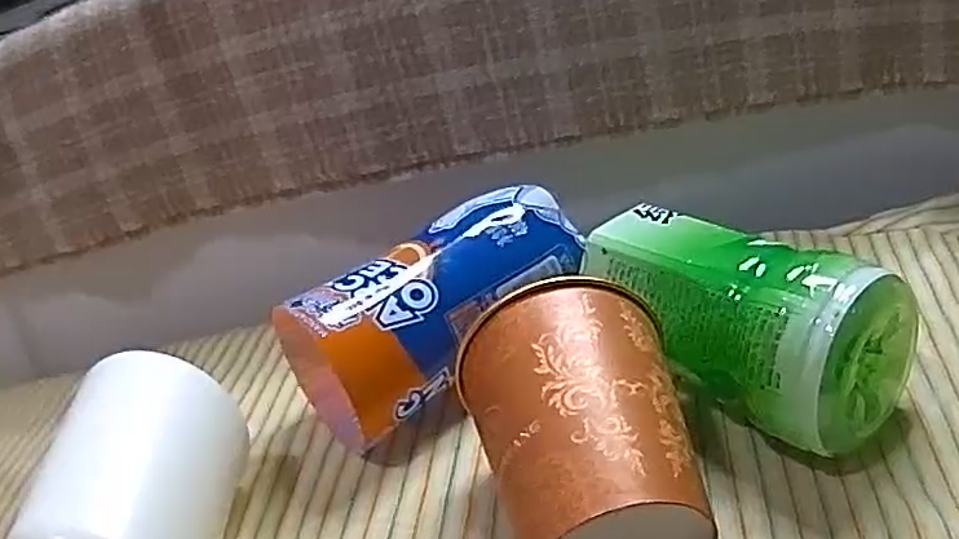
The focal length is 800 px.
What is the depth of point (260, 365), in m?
0.368
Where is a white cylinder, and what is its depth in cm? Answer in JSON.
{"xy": [120, 522], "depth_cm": 20.7}
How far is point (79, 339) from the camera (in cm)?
42.7
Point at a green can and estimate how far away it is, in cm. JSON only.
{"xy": [803, 341], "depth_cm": 22.9}
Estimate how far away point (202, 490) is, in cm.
24.4
